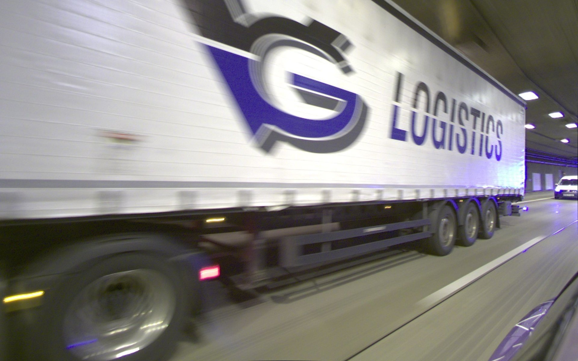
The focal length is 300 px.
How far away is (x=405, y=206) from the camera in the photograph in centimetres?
561

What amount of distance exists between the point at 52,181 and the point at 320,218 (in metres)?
5.66

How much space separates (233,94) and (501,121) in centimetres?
791

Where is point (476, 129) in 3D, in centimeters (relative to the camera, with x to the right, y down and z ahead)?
(423, -102, 661)

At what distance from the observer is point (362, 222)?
693cm

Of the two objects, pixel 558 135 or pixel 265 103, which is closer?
pixel 265 103

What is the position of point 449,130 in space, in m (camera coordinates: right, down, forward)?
(3.12, -0.85, 5.67)

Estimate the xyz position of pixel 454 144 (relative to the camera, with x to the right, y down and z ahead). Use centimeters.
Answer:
(331, -61, 584)

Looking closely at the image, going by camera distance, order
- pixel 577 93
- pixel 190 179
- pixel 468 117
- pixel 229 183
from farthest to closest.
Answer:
pixel 577 93 > pixel 468 117 > pixel 229 183 > pixel 190 179

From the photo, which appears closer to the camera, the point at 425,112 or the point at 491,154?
the point at 425,112

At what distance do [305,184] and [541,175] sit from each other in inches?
1792

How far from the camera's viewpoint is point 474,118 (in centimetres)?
621

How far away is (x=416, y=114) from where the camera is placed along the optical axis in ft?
15.9

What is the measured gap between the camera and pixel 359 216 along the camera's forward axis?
23.3ft

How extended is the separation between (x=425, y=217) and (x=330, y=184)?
3.35 m

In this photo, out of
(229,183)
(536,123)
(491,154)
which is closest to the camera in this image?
(229,183)

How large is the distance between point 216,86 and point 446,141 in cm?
468

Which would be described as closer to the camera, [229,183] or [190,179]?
[190,179]

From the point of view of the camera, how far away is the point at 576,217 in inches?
449

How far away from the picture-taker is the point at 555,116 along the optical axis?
1756cm

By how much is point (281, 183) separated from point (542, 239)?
7.84m

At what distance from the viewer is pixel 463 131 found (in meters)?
6.11

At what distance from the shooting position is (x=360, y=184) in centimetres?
379
